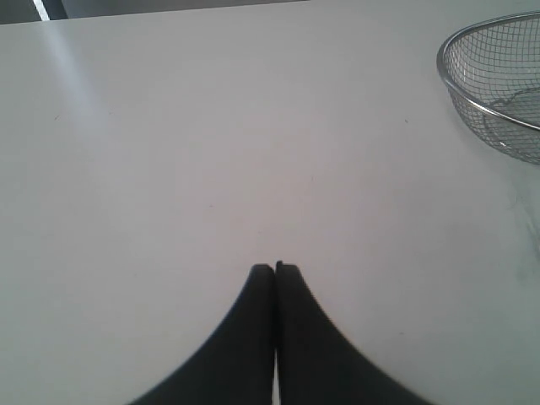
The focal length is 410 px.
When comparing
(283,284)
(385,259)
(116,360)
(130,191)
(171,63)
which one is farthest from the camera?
(171,63)

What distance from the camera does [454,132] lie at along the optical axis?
1.242 ft

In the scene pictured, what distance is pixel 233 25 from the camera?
0.600 metres

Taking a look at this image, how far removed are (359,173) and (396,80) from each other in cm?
16.6

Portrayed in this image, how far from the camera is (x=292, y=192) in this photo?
331 millimetres

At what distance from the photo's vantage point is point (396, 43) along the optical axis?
524 millimetres

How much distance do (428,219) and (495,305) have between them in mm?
73

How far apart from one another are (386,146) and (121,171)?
0.234m

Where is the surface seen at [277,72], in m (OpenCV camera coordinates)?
(0.010, -0.131, 0.488)

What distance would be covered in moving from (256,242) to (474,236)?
0.490 ft

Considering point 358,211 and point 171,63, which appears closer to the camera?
point 358,211

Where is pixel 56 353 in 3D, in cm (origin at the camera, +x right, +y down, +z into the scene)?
(-12.2, 9.8, 24.1)

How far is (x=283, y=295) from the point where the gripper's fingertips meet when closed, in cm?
2.5

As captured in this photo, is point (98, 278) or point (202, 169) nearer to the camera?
point (98, 278)

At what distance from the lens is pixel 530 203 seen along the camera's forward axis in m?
0.306

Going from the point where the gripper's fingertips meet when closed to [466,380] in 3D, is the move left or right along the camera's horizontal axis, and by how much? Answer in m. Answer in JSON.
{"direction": "right", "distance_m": 0.100}

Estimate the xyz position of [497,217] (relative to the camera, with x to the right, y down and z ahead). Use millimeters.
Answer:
(163, 24, 298)

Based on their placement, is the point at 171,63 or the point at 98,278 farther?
the point at 171,63

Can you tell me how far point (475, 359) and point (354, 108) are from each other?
26.0cm

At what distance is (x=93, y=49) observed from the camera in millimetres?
572

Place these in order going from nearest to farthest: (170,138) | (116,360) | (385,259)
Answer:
1. (116,360)
2. (385,259)
3. (170,138)

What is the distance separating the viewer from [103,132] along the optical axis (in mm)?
413

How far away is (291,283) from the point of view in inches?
4.09

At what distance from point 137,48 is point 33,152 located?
0.760ft

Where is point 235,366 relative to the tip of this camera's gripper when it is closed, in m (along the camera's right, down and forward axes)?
(-0.007, -0.002, -0.051)

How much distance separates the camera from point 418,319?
9.56 inches

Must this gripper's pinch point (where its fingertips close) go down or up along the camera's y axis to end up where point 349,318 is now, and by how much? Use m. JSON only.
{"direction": "down", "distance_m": 0.047}
